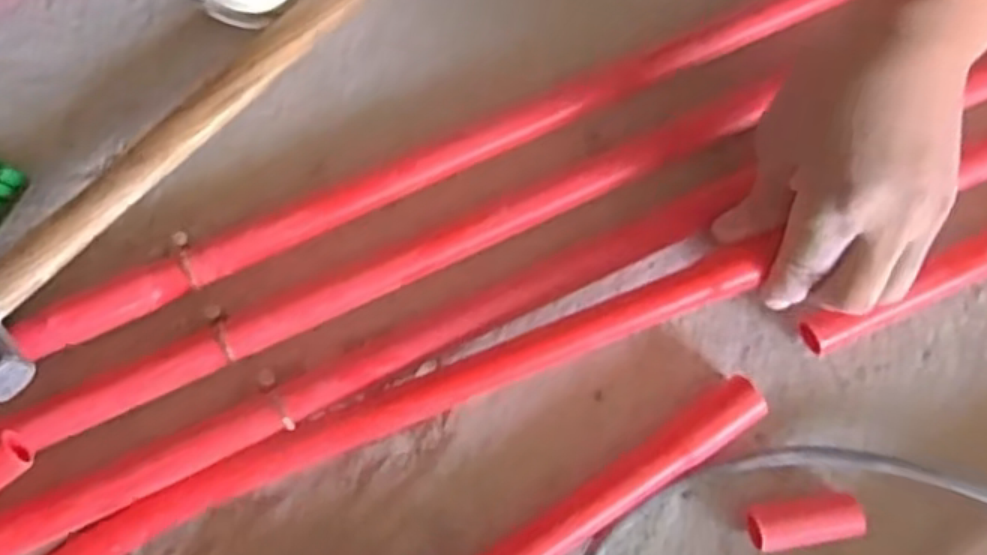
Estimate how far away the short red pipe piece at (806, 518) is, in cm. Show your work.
Edge pixels: (746, 531), (864, 510)
Actual span ≈ 5.8 cm
Apparent span = sqrt((864 - 746)^2 + (531 - 510)^2) = 120 px
Focal length ≈ 870 px
Distance = focal length * actual span / apparent span = 870 * 5.8 / 120 = 42.0 cm
